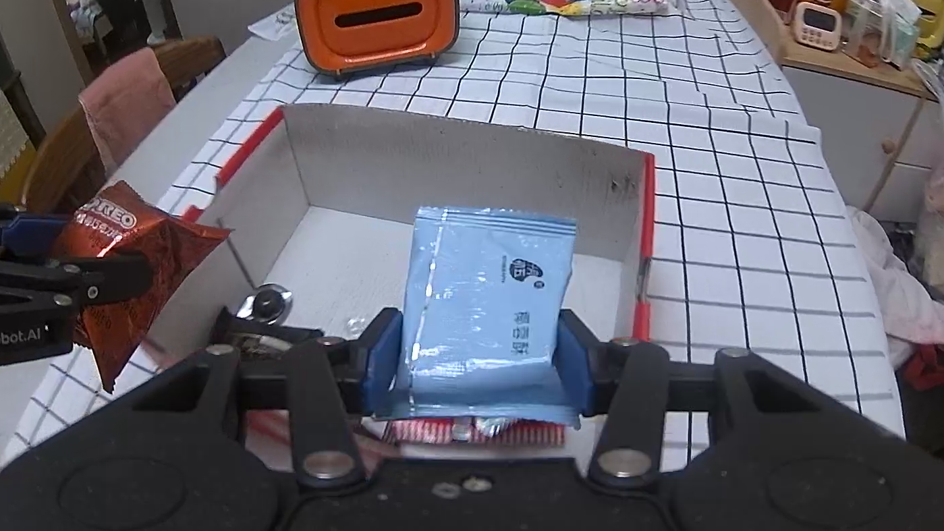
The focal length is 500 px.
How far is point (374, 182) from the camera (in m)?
0.396
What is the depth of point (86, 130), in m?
0.575
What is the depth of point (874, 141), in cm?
63.6
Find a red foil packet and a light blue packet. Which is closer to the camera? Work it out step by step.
Red foil packet: pixel (116, 222), depth ≈ 18.0 cm
Light blue packet: pixel (487, 280), depth ≈ 14.5 cm
Depths: 14.5 < 18.0
Answer: light blue packet
